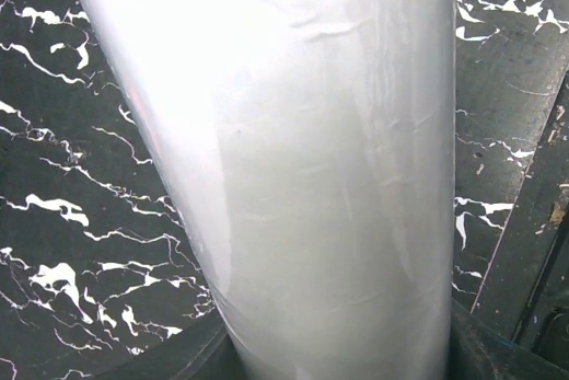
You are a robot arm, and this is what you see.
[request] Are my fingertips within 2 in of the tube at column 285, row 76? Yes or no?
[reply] No
